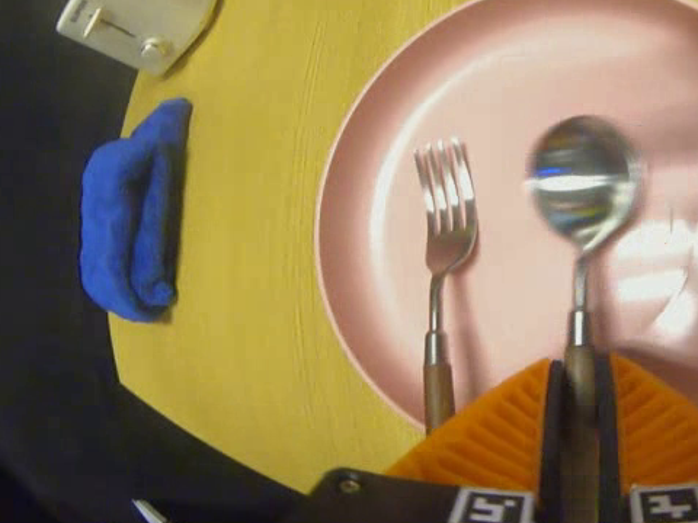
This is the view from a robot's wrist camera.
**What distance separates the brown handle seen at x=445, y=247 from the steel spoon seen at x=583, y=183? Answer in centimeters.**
6.4

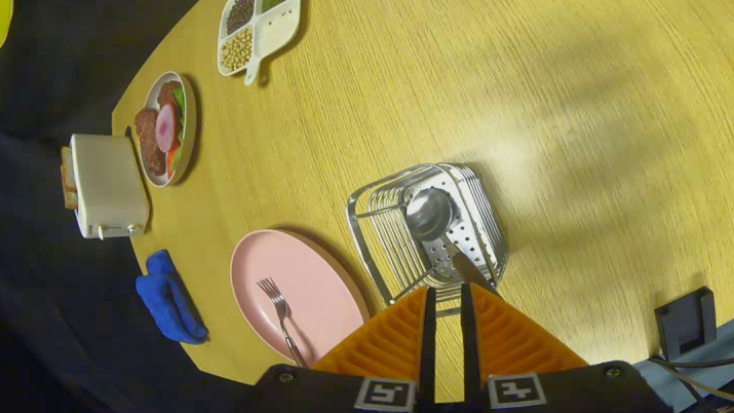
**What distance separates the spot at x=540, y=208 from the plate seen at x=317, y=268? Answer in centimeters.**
23.1

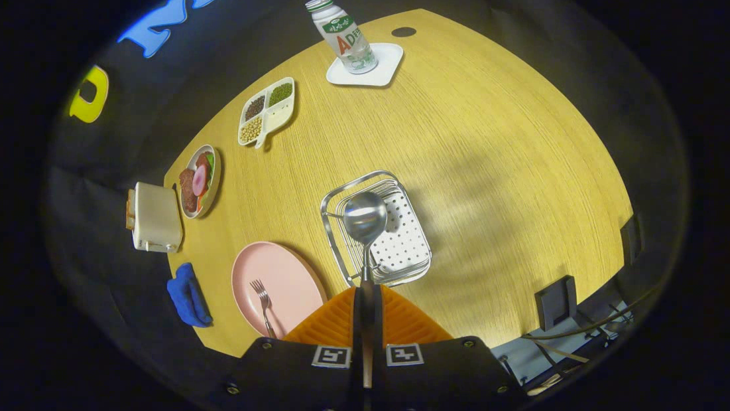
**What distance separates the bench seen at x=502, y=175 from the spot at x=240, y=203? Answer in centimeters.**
43.6

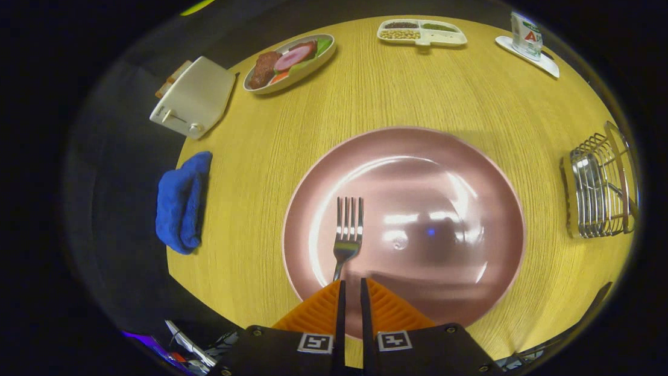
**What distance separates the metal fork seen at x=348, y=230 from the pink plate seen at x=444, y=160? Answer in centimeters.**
10.7

